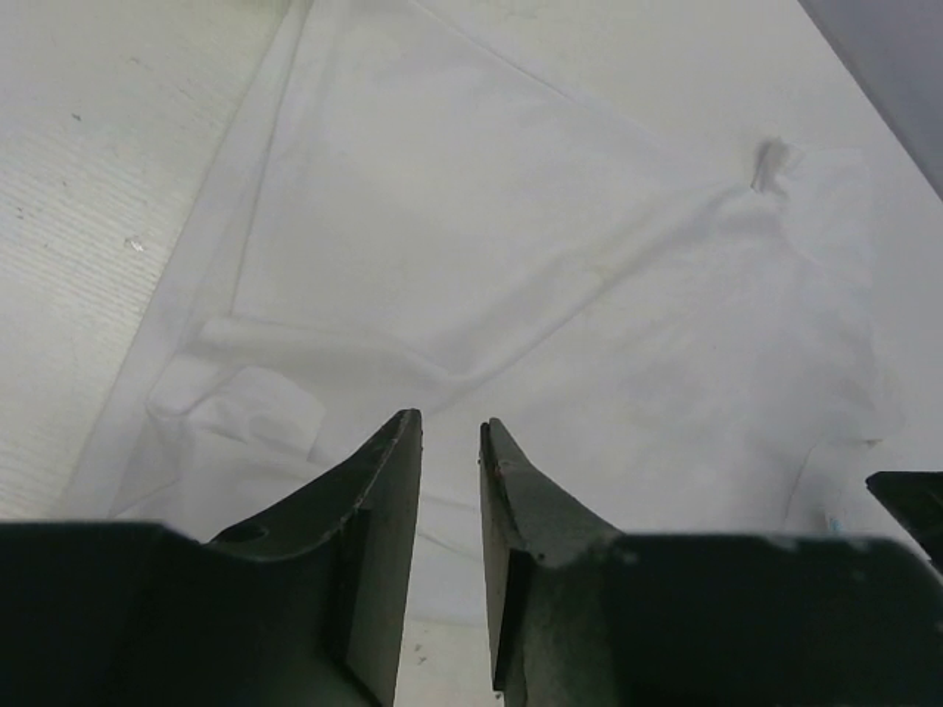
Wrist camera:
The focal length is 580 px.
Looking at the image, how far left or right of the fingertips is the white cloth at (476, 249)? 0.3 inches to the right.
